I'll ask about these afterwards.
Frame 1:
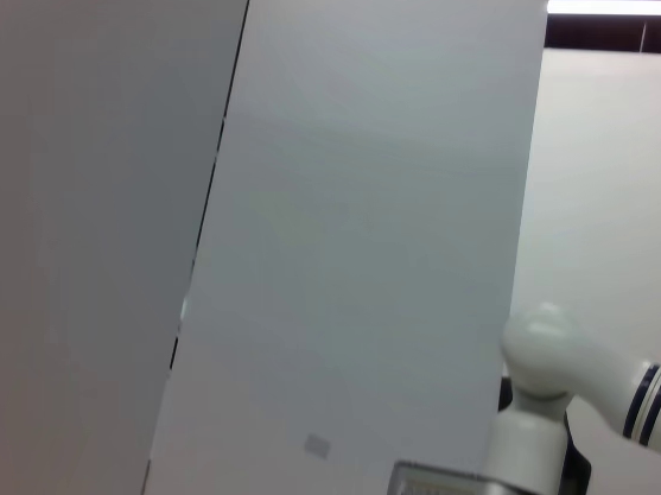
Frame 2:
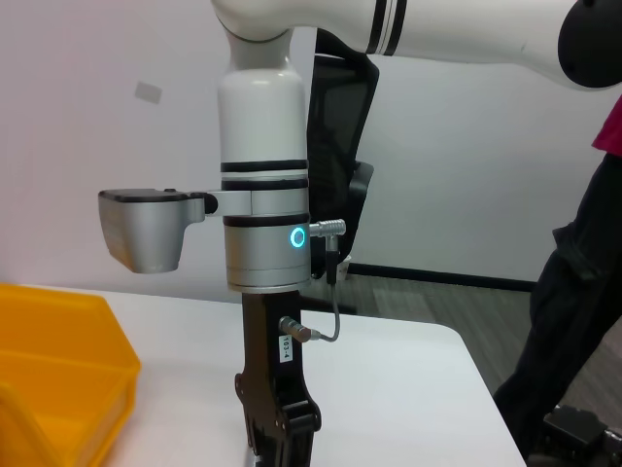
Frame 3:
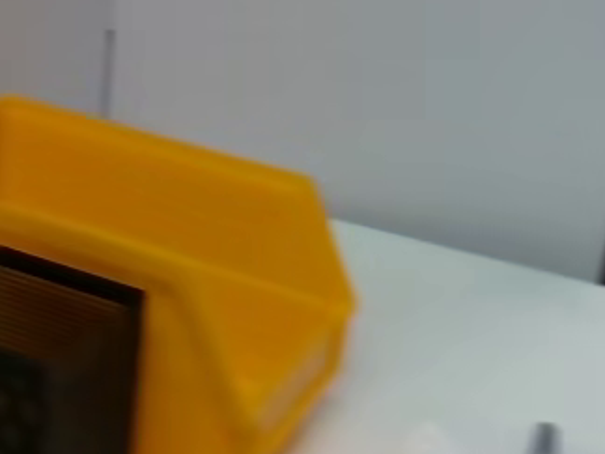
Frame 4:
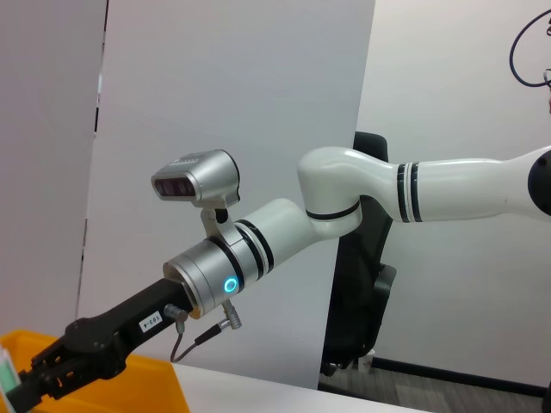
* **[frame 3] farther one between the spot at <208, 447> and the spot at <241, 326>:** The spot at <241, 326>.
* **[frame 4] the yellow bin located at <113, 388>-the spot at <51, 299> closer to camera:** The yellow bin located at <113, 388>.
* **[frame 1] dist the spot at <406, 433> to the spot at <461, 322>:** 14.8 centimetres.
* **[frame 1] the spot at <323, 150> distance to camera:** 95.5 centimetres.
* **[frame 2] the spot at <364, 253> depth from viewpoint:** 291.5 centimetres.
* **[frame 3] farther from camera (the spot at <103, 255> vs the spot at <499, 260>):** The spot at <499, 260>.
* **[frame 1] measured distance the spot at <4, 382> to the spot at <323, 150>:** 48.9 centimetres.
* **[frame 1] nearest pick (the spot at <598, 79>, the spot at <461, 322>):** The spot at <461, 322>.
